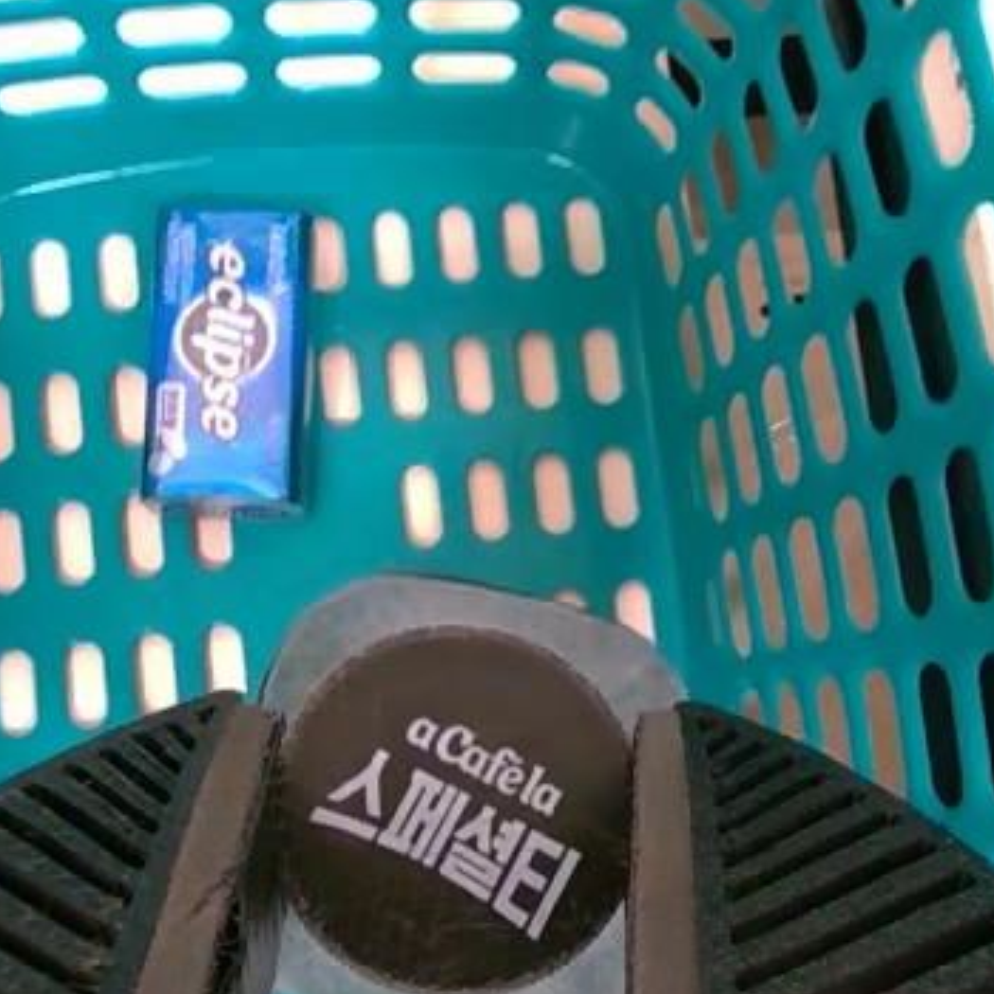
(1) Would a stick that only spans the distance from the camera to the blue pack be long enough to touch the round dark cap at pixel (458, 768) from the camera?
Solution: Yes.
(2) Which side of the blue pack, left or right as the camera sees it, would you poke so that it slides farther from the round dark cap at pixel (458, 768)?
Solution: Right.
(3) With y measured upward from the image's bottom edge, is the y of the round dark cap at pixel (458, 768) less than the y of the blue pack?
Solution: Yes.
(4) Cropping steadily from the left border, which object starts losing pixels first: the blue pack or the round dark cap at pixel (458, 768)?
Solution: The blue pack.
(5) If an ultrasonic sensor beside the lens pinged both, which echo would return last: the round dark cap at pixel (458, 768) or the blue pack?
Solution: The blue pack.
